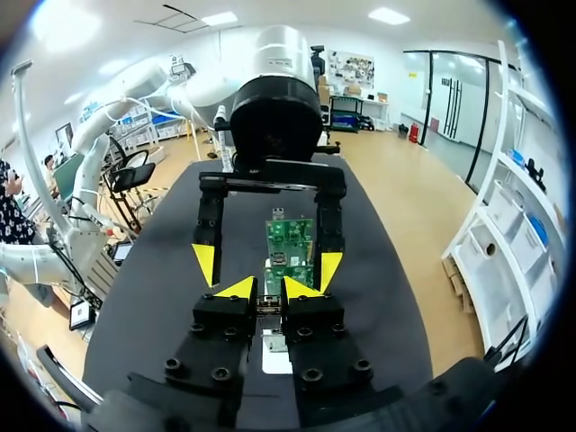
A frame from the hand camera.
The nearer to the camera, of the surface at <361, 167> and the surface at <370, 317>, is the surface at <370, 317>.
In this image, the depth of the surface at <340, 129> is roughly 335.7 cm.
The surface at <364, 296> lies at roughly 29.6 cm from the camera.
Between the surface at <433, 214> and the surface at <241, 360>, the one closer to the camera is the surface at <241, 360>.
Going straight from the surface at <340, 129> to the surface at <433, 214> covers 253.1 cm.
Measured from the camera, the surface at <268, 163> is 16.6 cm away.
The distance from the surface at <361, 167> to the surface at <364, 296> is 223.1 cm.
